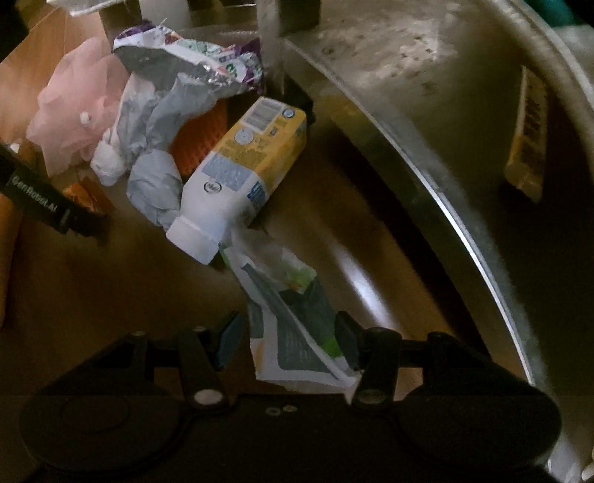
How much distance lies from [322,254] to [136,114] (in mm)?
177

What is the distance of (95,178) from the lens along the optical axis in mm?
219

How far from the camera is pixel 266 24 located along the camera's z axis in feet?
0.43

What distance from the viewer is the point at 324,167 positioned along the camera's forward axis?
0.22 meters

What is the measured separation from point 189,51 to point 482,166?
0.23 metres

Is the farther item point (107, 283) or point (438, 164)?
point (107, 283)

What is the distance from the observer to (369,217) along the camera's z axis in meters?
0.21

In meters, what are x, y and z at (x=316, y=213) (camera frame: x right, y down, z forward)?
(0.018, -0.028, 0.216)

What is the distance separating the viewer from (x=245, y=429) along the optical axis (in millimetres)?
46

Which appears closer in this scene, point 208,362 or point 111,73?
point 208,362

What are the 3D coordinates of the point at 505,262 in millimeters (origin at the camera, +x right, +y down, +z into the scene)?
(100, 6, 103)

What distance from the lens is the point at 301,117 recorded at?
182 millimetres

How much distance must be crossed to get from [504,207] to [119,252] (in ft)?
0.90

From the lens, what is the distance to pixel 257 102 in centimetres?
18.4

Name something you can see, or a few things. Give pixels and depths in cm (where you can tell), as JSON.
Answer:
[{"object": "round metal bin", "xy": [427, 156], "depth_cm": 11.5}, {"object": "yellow packet", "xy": [527, 137]}]

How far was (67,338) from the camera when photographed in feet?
0.61

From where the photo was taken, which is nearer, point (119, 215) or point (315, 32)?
point (315, 32)

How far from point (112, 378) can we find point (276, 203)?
181 mm
